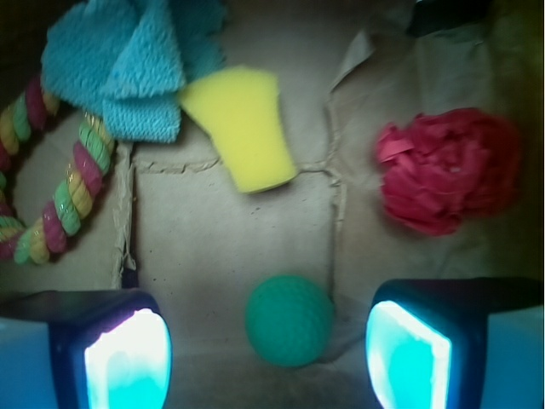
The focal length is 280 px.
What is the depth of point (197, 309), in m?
0.147
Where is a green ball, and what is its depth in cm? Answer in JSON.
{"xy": [289, 320], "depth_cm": 11.5}
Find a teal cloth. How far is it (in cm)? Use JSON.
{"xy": [129, 69], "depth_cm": 10.2}
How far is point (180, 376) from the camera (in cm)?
14.3
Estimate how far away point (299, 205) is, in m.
0.150
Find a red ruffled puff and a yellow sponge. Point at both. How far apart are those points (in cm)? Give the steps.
Red ruffled puff: pixel (447, 170), depth ≈ 10.3 cm
Yellow sponge: pixel (243, 128), depth ≈ 11.9 cm
Offset across the image ≈ 8.1 cm
Depth offset = 11.9 − 10.3 = 1.6 cm
Total distance = √(offset across the image² + depth offset²) = √(8.1² + 1.6²) = 8.3 cm
